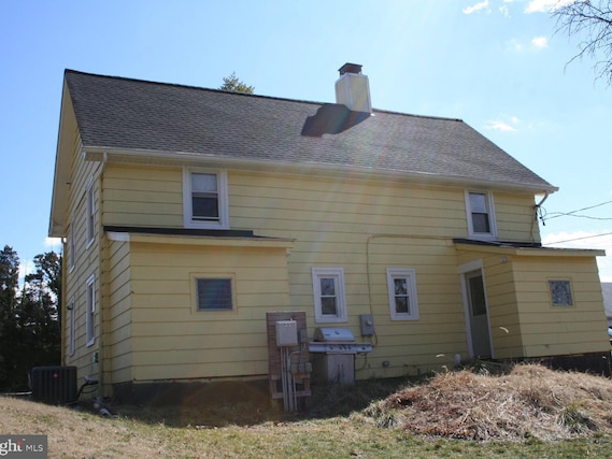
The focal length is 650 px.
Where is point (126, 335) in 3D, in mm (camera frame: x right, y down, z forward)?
(-3035, 1799, 10985)

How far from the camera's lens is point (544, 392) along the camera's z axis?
8.75 meters

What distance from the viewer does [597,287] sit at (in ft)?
48.6

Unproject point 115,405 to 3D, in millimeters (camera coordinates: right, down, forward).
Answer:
(-3070, 2845, 10485)

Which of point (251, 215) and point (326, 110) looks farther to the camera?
point (326, 110)

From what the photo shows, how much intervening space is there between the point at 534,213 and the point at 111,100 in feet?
35.5

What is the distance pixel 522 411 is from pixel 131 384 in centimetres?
598

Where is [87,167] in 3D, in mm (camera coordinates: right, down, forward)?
(-4797, -1372, 14297)

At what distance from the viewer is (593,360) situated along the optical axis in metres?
14.3

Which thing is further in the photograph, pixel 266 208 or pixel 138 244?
pixel 266 208

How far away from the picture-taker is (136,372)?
34.3 ft

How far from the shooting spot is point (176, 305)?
10.9 m

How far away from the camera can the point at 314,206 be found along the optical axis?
14.0m

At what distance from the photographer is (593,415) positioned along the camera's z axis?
8.16 meters

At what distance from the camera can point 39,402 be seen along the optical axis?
10420 millimetres

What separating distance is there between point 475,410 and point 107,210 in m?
7.64

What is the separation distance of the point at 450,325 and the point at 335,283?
308 centimetres

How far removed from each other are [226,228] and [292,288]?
1.81 m

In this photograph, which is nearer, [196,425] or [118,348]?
[196,425]

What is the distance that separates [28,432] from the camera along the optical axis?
21.5 feet

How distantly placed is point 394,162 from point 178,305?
6.53m

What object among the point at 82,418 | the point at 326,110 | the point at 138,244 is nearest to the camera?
the point at 82,418

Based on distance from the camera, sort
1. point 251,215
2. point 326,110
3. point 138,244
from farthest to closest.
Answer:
point 326,110 → point 251,215 → point 138,244
